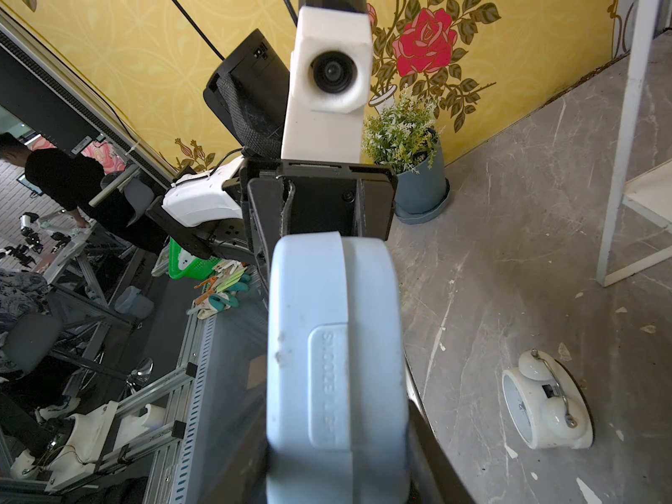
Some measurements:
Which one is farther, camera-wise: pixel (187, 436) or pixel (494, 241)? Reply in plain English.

Pixel (187, 436) is further away.

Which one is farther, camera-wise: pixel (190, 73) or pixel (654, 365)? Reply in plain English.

Pixel (190, 73) is further away.

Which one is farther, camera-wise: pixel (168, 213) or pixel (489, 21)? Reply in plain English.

Pixel (489, 21) is further away.

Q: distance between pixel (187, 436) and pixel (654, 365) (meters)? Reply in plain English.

roughly 0.751 m

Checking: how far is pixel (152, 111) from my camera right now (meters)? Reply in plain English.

About 0.545 m from the camera.

